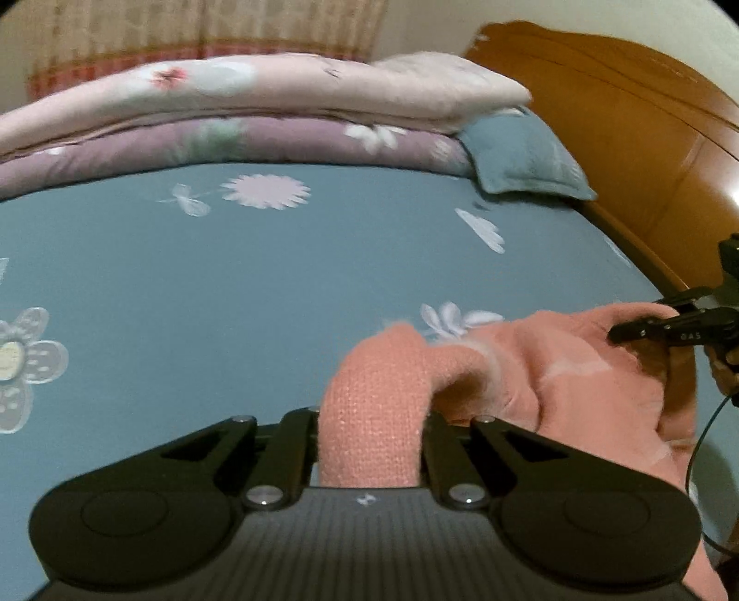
The distance from the camera to point [188, 205] is 46.8 cm.
Between point [171, 188] and point [324, 180], the object deeper in the scene is point [324, 180].
Point [201, 132] lies at roughly 54.0 cm from the camera.
The Euclidean distance from point [171, 188] to point [561, 298] measures 69.2 cm.
